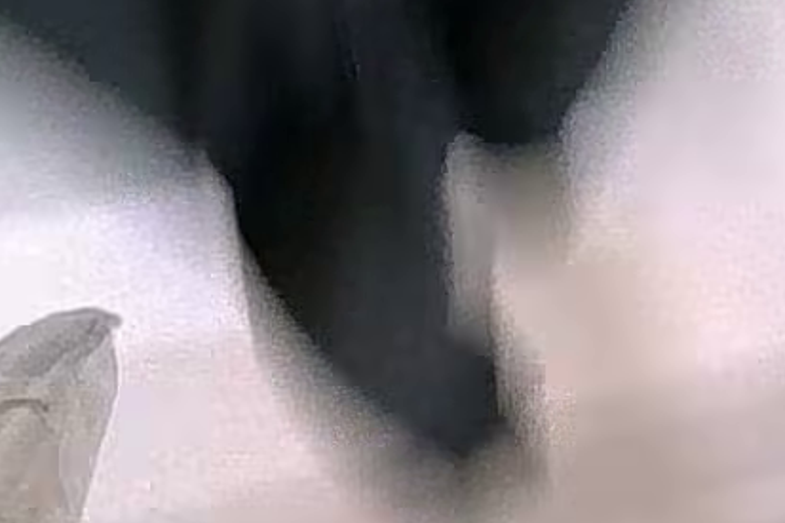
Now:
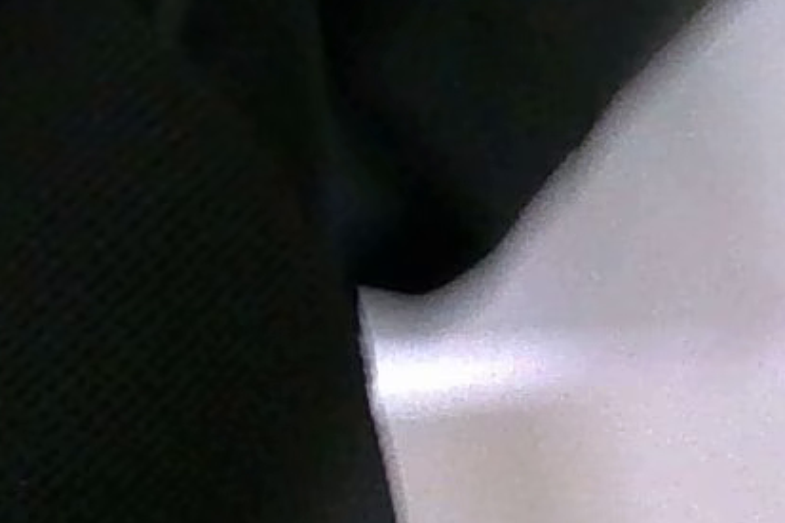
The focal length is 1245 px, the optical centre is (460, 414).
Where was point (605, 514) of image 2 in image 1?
[635, 231]
